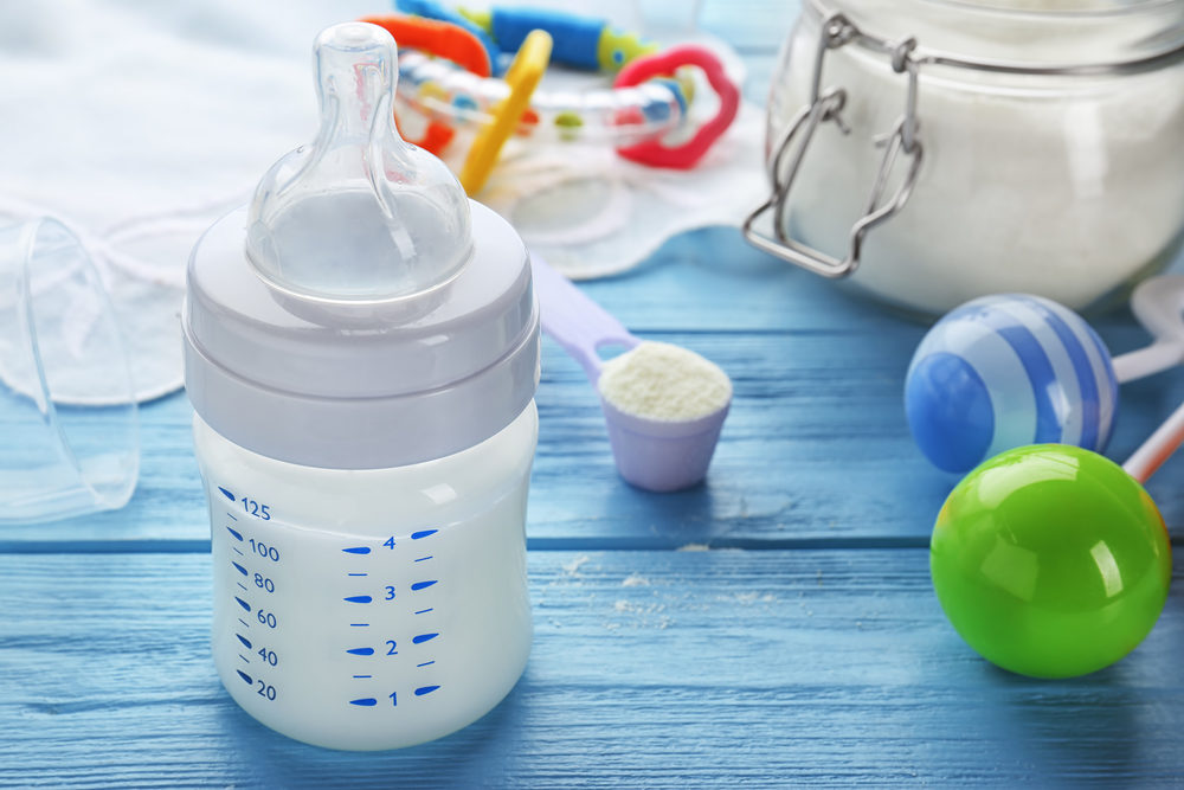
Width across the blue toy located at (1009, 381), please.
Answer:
Approx. 4.7 cm
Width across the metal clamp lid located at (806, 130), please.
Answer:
Approx. 3.5 cm
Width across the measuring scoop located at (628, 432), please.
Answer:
Approx. 2.9 cm
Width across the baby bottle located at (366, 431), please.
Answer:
Approx. 6.1 cm
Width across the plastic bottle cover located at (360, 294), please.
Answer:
Approx. 6.0 cm
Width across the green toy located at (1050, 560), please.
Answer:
Approx. 4.7 cm
